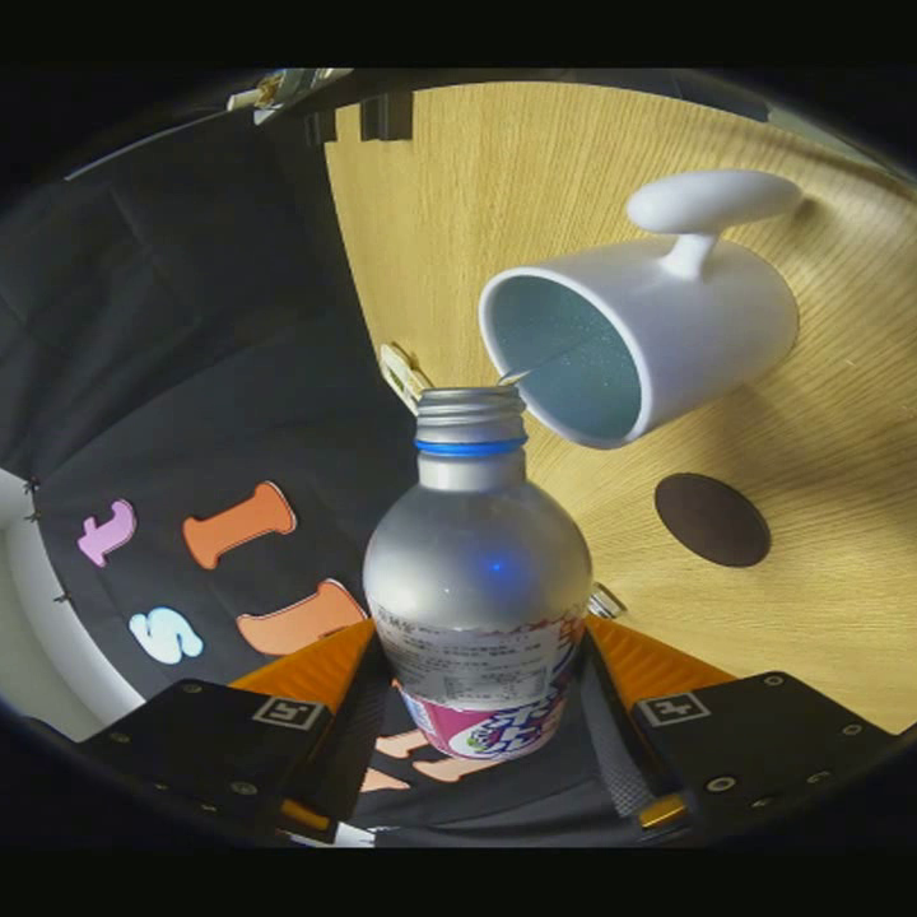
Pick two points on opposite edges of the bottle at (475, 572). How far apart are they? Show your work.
True span ≈ 5.7 cm
Endpoints: (363, 572), (591, 572)
Span in pixels = 591 - 363 = 228 px
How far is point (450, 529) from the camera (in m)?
0.093
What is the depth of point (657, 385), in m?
0.081
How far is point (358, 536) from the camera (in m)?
0.651
